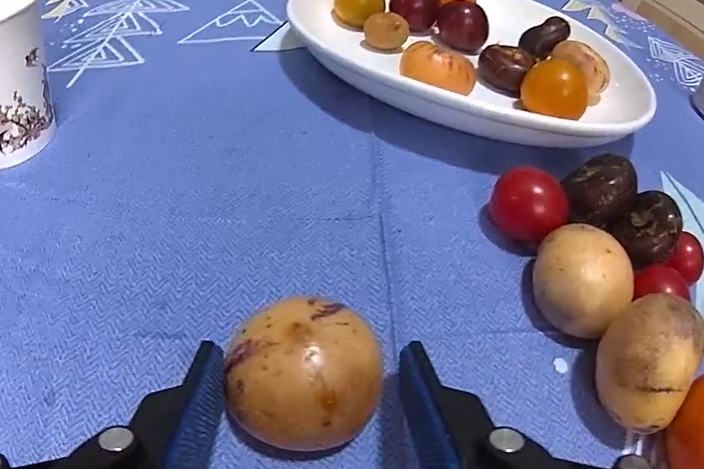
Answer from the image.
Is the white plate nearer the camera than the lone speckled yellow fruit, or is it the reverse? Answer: The lone speckled yellow fruit
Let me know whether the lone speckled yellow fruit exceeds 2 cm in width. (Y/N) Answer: Y
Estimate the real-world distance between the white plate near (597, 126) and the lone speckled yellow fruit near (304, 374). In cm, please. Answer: 18.2 cm
